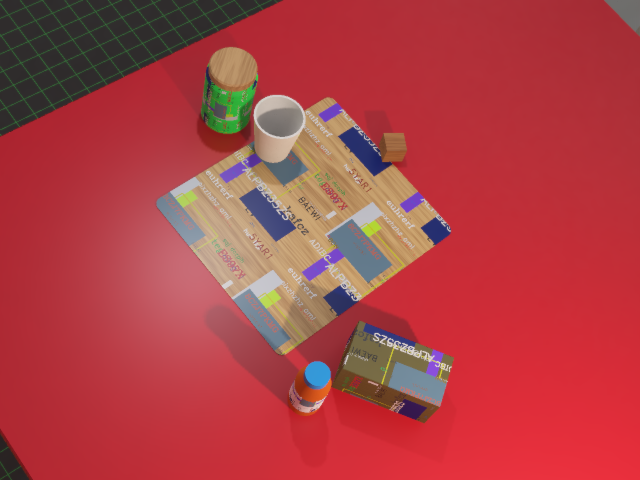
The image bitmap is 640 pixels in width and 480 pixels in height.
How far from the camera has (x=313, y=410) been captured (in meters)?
1.187

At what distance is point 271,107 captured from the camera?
132.6 centimetres

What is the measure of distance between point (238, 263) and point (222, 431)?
22.5 centimetres

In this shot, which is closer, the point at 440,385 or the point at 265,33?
the point at 440,385

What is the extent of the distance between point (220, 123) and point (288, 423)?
16.59 inches

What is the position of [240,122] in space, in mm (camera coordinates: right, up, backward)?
(-110, 162, -1344)

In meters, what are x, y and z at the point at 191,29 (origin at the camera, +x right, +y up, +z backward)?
(-0.310, 0.507, -2.351)

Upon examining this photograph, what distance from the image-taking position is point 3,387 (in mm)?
1152

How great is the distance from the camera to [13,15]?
2.278 metres

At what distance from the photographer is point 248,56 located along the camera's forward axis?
128.8 centimetres

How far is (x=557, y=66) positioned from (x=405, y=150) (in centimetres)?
33.3

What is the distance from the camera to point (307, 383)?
1.126 m

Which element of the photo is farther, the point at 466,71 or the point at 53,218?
the point at 466,71

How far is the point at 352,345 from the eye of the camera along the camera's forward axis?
46.37 inches

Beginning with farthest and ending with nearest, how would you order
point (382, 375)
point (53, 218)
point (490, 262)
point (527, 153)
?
1. point (527, 153)
2. point (490, 262)
3. point (53, 218)
4. point (382, 375)

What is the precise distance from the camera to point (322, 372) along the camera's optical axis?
1.128 metres

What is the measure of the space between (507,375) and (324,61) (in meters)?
0.533
